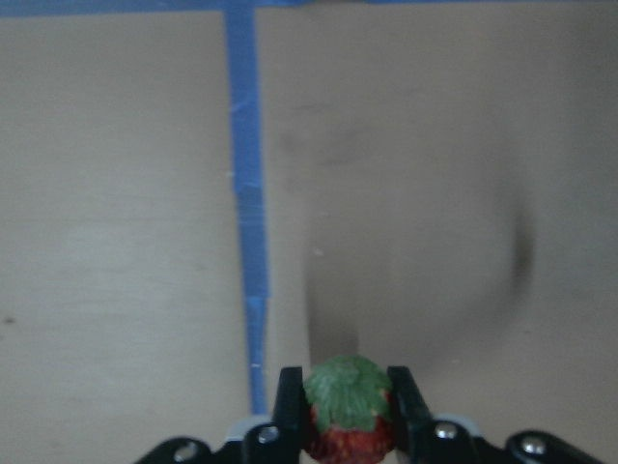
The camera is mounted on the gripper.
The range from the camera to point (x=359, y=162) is 15.7 cm.
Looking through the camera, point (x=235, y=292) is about 16.6 cm away.
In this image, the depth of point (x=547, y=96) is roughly 15.2 cm.
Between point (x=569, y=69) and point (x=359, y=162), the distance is 7.7 cm.
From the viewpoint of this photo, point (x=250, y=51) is 15.3 cm away.
